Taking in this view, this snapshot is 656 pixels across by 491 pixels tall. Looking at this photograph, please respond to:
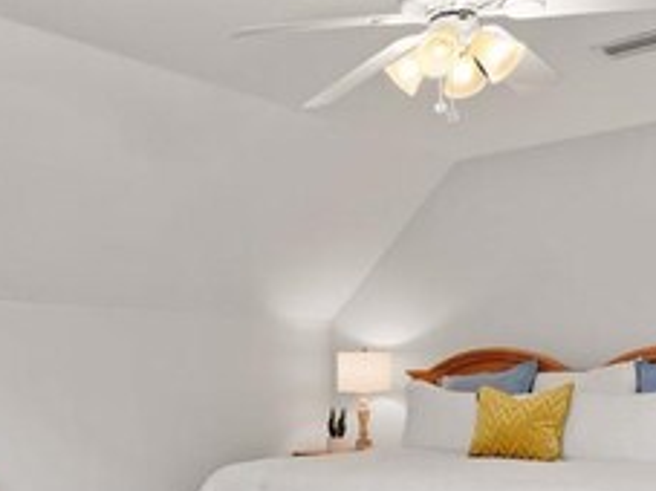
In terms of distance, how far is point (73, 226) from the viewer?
14.1ft

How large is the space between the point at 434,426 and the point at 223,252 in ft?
5.03

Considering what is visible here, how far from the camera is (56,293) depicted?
4.54 meters

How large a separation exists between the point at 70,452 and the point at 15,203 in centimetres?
143

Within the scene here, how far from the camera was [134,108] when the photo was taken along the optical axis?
3970mm

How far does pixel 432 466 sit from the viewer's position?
168 inches

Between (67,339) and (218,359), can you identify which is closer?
(67,339)

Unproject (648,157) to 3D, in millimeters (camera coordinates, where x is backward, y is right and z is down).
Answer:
(-5526, 1639, -431)

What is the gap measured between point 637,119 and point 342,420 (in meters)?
2.44

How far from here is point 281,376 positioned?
6116 mm

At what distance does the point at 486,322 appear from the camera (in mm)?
6029

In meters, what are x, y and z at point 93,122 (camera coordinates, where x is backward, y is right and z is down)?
(-3.89, -1.01, -0.54)

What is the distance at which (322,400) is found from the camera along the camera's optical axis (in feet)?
21.1

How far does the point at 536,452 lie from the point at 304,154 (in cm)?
190

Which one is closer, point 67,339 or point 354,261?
point 67,339

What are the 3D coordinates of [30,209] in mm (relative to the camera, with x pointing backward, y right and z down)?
(-4033, -1360, -179)

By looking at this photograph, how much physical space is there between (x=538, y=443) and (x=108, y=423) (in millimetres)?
2190

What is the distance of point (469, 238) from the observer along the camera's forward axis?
6.11m

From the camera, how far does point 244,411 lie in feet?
18.9

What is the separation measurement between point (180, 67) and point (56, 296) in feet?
4.71
